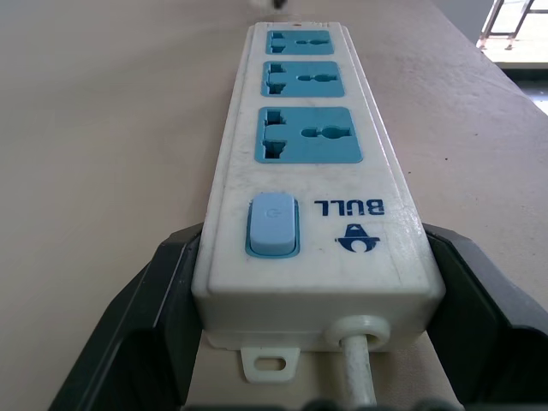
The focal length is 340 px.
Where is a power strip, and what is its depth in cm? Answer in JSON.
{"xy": [317, 259], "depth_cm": 8.0}
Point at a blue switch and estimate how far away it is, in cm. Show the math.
Position in the image: (272, 227)
Opposite edges: (249, 225), (296, 225)
Size in the image = 296 - 249 = 47 px
Actual size ≈ 1.2 cm
Depth = focal length * actual size / size in the image = 340 * 1.2 / 47 = 8.7 cm
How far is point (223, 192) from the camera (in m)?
0.10
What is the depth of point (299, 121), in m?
0.12
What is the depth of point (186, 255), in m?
0.08
